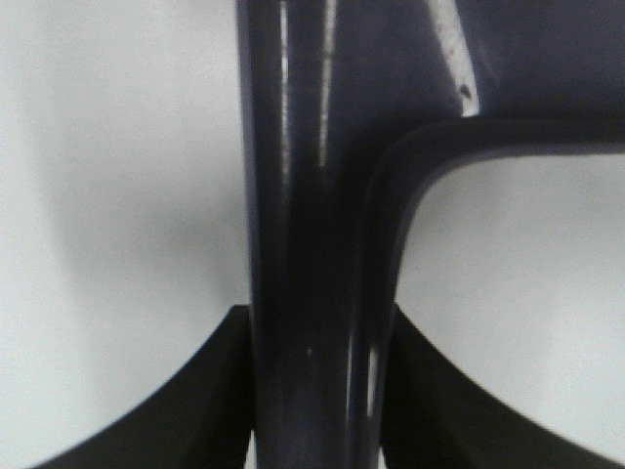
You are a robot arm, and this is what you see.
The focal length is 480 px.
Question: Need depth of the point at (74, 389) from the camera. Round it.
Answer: About 7 in.

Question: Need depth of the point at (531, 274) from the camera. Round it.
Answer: About 6 in.

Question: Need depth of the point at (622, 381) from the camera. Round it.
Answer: About 7 in.

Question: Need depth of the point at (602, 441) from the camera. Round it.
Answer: About 7 in.

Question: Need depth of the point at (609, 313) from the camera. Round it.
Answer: About 6 in.

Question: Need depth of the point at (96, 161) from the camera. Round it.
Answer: About 5 in.

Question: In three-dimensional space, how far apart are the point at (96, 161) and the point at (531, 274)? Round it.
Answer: Around 5 in, point to point.

